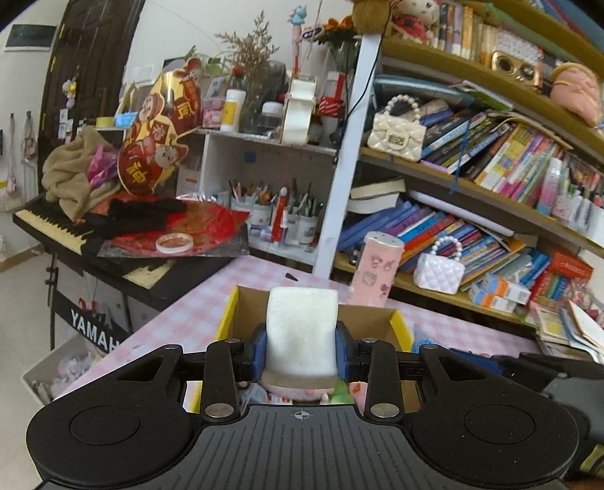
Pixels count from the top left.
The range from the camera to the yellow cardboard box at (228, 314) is 32 centimeters.
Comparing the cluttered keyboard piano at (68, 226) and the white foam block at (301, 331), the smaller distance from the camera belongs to the white foam block.
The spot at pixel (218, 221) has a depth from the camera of 70 centimeters.
